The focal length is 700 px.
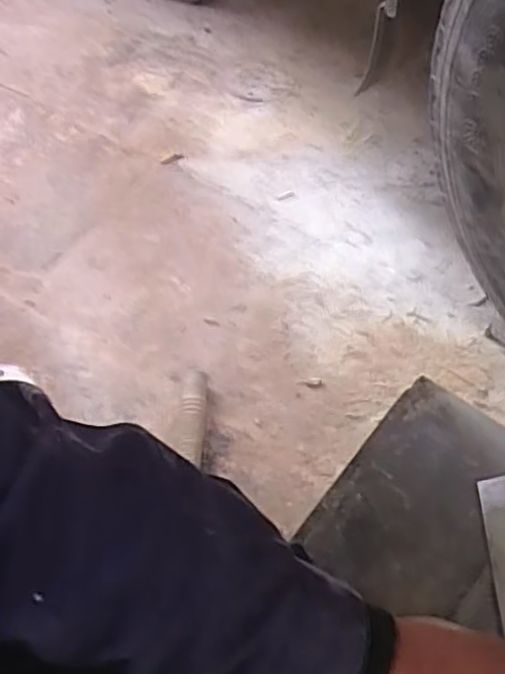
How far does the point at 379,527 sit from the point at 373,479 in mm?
33

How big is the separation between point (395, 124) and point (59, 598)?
1147 mm

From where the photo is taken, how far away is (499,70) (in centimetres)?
68.9

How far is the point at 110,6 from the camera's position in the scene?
1.583 m

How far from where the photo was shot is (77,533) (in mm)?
317

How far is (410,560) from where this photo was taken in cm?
45.5

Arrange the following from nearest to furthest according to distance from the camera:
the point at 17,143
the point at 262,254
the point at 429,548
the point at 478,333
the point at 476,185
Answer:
the point at 429,548
the point at 476,185
the point at 478,333
the point at 262,254
the point at 17,143

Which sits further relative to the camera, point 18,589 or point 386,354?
point 386,354

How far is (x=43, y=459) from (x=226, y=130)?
101.2cm

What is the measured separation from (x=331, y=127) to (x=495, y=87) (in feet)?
1.912

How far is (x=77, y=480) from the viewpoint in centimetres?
31.9

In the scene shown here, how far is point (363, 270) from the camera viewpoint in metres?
1.021

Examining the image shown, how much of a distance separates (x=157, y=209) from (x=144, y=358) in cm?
26.8

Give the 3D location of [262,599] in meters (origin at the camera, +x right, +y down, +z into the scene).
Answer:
(0.005, 0.129, 0.344)

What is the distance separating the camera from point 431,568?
0.450 m

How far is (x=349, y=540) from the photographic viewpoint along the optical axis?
1.526ft

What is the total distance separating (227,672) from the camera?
0.344 meters

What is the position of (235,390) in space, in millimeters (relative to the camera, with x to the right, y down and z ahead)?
(-22, 71, 939)

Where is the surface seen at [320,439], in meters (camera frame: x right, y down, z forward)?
(0.087, 0.131, 0.890)

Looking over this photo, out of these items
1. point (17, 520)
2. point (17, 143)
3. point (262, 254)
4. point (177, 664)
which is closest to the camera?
point (17, 520)

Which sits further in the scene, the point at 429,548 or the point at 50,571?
the point at 429,548

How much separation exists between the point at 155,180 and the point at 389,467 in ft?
2.624

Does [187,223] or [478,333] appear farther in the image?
[187,223]
